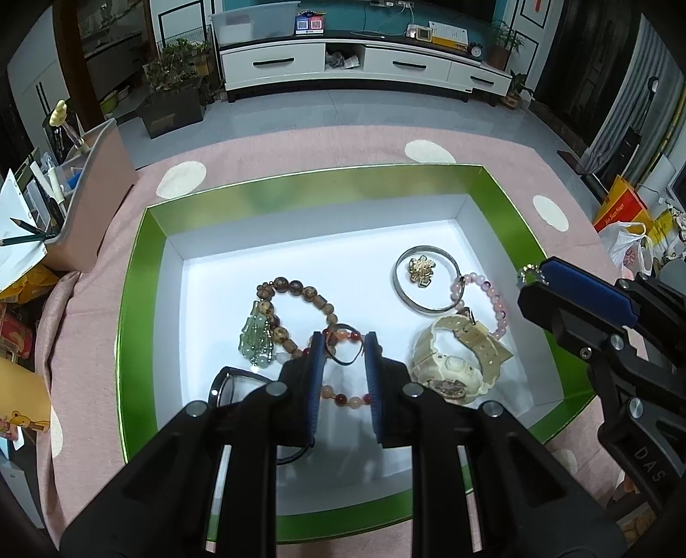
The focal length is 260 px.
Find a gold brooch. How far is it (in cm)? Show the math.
Location: (420, 268)
Opposite edges: (416, 283), (424, 255)
Apparent size = √((424 - 416)² + (283 - 255)²) = 29 px
Physical size ≈ 2.5 cm
Depth = focal length × physical size / apparent size = 260 × 2.5 / 29 = 22.4 cm
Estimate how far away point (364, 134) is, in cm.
32.9
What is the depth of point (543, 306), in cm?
8.6
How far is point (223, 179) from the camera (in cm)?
27.2
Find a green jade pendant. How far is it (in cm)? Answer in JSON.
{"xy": [256, 345], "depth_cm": 17.2}
